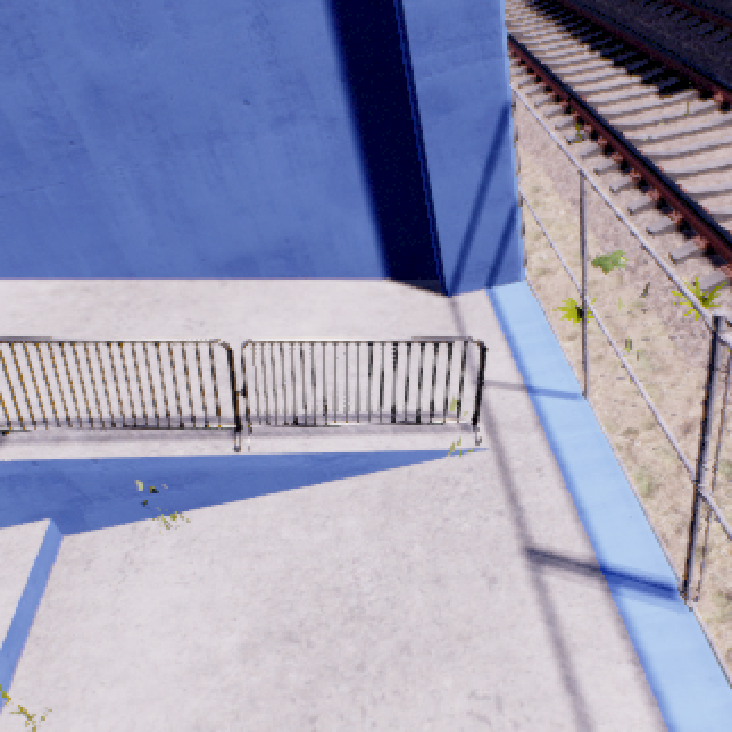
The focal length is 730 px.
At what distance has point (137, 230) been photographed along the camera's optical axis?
8.97 metres

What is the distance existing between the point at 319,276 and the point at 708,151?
605cm

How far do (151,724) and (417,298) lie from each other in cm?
575

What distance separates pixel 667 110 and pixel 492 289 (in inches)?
241

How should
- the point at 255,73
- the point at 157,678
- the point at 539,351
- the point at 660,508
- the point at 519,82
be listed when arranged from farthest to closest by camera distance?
the point at 519,82
the point at 255,73
the point at 539,351
the point at 660,508
the point at 157,678

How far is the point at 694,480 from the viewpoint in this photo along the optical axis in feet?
13.6

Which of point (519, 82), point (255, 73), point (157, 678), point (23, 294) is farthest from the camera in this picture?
point (519, 82)

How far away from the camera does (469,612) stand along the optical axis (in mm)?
4946

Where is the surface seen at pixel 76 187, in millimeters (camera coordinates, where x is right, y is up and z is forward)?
(-3157, 1847, 8708)

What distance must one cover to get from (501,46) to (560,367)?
10.4 feet

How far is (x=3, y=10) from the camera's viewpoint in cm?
788

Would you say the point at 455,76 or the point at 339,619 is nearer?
the point at 339,619

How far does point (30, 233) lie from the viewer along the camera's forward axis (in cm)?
893

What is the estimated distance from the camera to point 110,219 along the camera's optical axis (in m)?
8.90

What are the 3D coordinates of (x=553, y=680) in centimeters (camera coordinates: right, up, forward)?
(121, -203, 433)

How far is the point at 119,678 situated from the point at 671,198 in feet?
27.4

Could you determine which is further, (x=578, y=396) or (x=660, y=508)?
(x=578, y=396)

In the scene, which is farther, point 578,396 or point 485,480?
point 578,396

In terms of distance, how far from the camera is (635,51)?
51.3 feet

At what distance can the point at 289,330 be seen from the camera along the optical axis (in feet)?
27.1

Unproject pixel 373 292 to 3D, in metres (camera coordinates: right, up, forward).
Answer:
(0.13, 0.81, 9.14)

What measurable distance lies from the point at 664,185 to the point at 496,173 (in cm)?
277

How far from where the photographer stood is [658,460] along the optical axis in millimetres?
5925
